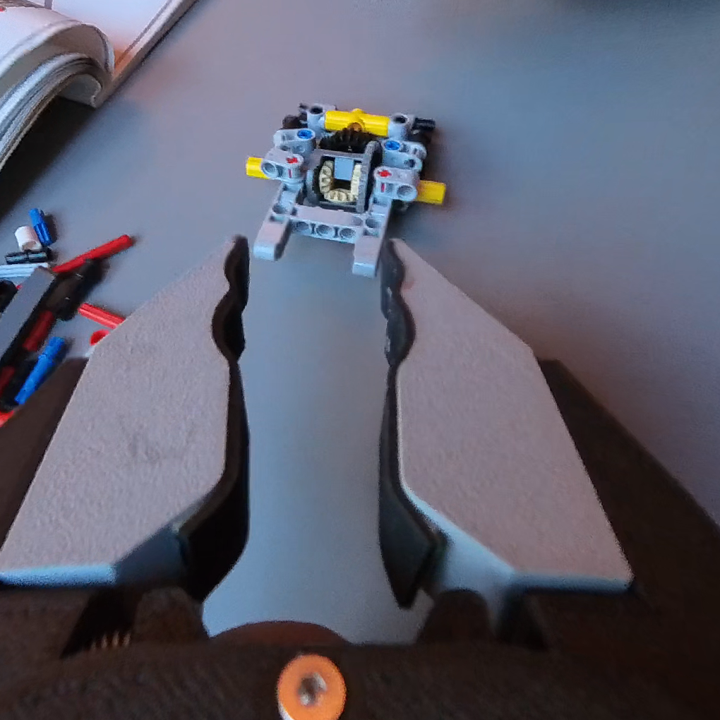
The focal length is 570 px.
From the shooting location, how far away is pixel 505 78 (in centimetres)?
24.2

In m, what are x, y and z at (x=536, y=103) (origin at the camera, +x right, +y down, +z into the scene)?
(0.073, -0.111, 0.236)

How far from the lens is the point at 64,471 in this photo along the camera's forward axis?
0.242 ft

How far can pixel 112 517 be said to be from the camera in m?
0.07

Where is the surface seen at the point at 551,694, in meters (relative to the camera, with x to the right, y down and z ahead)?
(0.016, 0.028, 0.055)

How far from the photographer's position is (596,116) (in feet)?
0.76

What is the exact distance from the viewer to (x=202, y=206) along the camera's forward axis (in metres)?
0.22

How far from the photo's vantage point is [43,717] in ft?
0.16

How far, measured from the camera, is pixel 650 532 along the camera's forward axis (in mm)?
73

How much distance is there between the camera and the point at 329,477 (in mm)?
173

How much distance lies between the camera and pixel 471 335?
101 millimetres

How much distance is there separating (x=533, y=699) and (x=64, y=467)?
0.195ft

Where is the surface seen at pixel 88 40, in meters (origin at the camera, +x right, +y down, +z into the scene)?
(-0.119, -0.141, 0.224)
